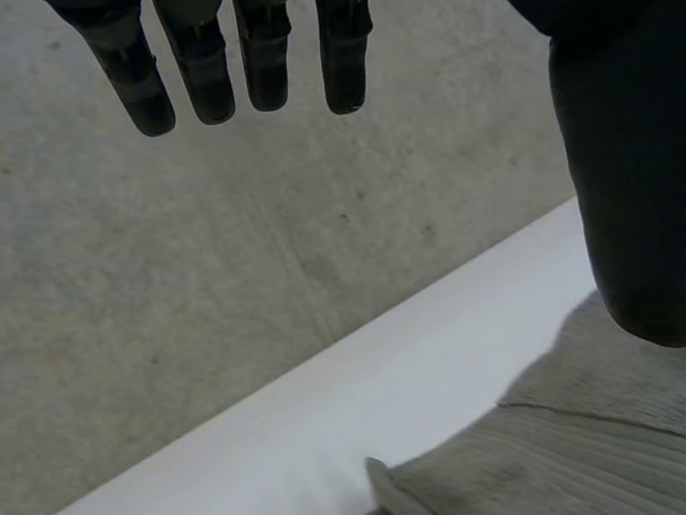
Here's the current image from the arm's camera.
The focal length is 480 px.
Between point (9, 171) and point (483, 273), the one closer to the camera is point (9, 171).
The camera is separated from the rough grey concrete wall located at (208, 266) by 62.0 cm.
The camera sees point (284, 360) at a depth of 64.8 cm.
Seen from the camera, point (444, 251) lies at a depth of 73.6 cm.
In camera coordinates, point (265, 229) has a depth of 64.6 cm.
